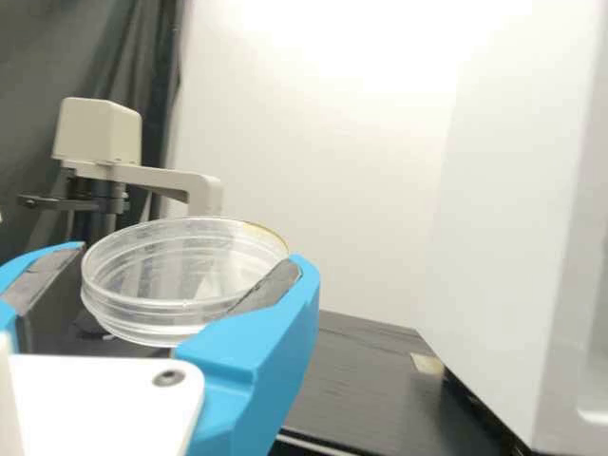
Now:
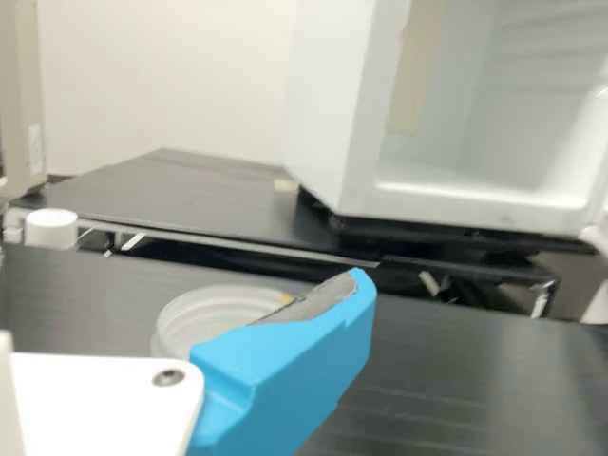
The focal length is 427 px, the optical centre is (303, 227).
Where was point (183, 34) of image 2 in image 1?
[309, 196]
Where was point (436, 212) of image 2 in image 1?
out of view
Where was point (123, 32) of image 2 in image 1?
[257, 195]
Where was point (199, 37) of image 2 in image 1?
[323, 198]
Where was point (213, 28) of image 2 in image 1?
[337, 190]
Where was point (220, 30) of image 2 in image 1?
[343, 192]
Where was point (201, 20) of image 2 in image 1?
[327, 184]
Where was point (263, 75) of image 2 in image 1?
[383, 231]
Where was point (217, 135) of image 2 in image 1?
[334, 287]
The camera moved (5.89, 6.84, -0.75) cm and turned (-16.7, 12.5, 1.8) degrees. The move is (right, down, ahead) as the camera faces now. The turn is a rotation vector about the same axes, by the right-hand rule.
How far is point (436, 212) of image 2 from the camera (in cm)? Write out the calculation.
Match in image 1: out of view, so can't triangulate
Depth by eye ≈ 42.5 cm
